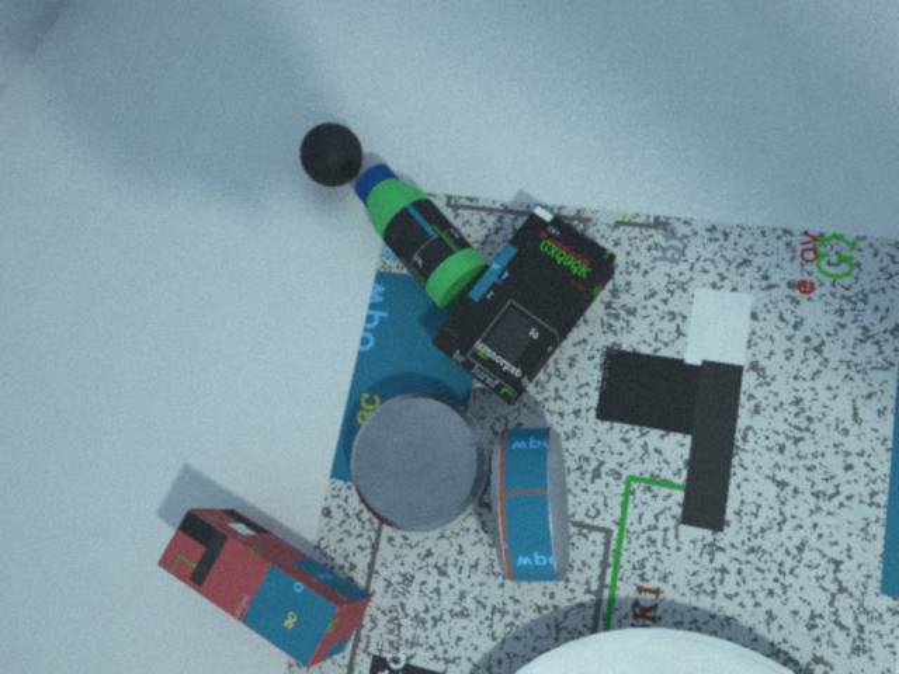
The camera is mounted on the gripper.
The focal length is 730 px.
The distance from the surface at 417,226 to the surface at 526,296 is 3.3 inches.
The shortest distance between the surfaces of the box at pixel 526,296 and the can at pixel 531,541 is 0.8 inches.
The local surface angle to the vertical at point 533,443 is 42 degrees.
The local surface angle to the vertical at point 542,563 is 41 degrees.
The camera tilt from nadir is 18 degrees.
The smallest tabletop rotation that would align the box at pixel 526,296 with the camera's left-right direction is 51 degrees.
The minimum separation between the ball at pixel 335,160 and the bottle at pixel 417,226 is 0.6 inches.
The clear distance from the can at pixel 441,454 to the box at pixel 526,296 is 0.8 inches.
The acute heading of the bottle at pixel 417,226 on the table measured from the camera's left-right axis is 51 degrees.
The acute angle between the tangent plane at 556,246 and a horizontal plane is 0 degrees.
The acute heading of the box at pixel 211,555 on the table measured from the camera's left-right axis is 29 degrees.
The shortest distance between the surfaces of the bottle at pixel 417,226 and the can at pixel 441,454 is 2.2 inches.
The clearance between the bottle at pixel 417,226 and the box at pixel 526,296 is 0.2 inches.
